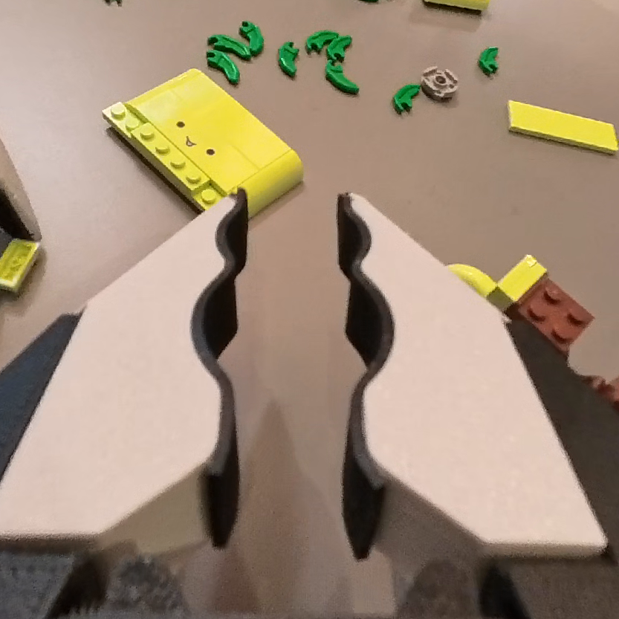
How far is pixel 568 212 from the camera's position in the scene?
236mm

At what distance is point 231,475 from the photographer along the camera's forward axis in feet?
0.25

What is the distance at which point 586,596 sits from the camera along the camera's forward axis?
0.204 ft

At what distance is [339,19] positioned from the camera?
0.26 meters

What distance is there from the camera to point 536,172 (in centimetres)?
24.3

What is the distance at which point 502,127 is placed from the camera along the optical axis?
251 millimetres

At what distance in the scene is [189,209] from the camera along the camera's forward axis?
201mm

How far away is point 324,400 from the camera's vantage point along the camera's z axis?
18.1 centimetres
